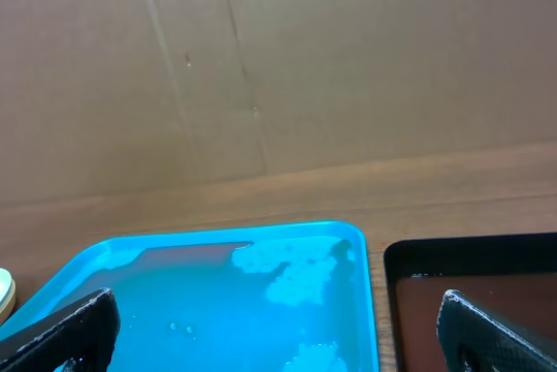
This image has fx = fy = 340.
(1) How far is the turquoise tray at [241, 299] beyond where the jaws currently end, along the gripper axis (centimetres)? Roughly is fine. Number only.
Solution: 20
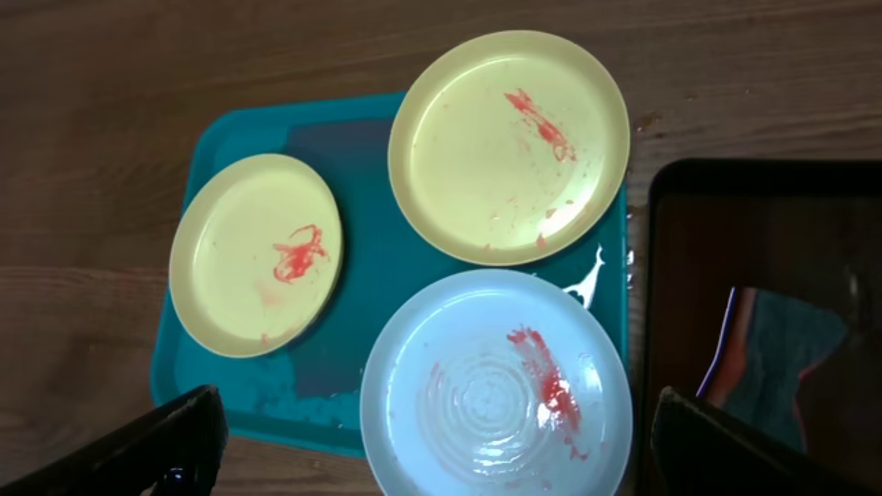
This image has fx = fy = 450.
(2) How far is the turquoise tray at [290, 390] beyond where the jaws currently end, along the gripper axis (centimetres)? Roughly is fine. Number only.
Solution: 22
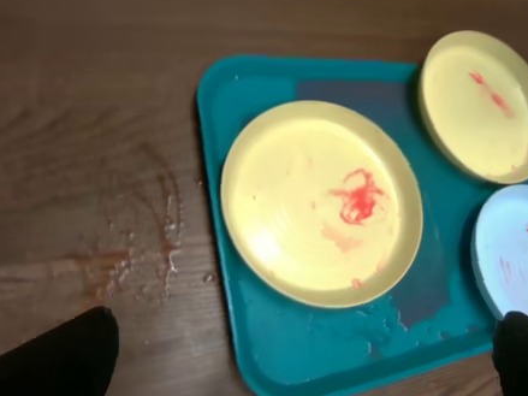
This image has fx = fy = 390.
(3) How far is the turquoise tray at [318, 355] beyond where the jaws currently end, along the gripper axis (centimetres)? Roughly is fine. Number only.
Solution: 15
